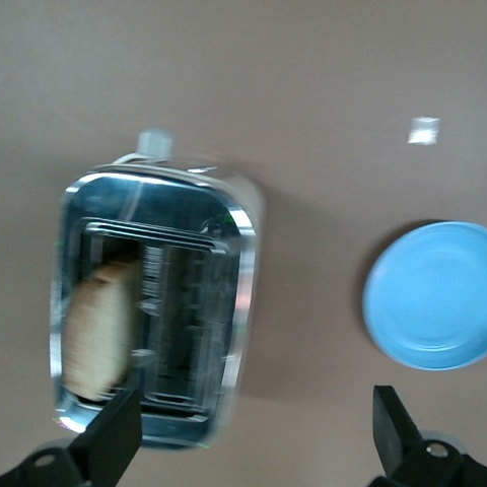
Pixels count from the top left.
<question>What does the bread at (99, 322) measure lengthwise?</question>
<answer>Roughly 105 mm</answer>
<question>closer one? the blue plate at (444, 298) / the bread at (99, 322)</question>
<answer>The bread</answer>
